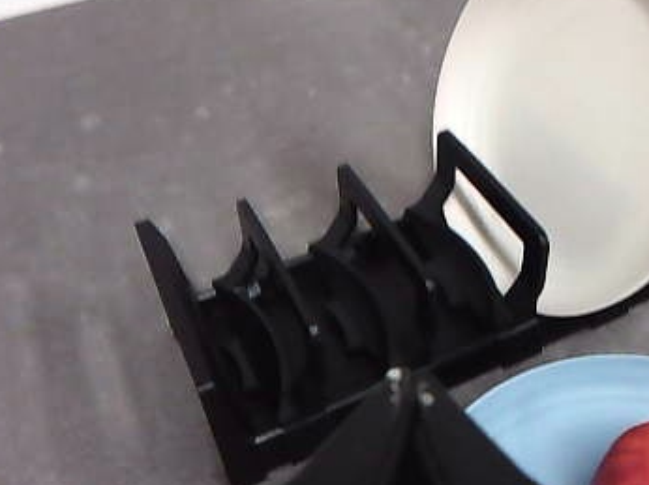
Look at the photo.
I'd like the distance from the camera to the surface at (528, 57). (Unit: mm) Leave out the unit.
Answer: 460
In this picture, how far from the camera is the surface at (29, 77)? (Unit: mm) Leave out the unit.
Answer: 691
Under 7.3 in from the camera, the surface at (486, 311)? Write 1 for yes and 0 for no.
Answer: 0
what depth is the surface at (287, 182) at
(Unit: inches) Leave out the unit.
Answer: 22.3
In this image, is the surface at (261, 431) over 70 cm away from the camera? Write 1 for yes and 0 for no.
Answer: 0
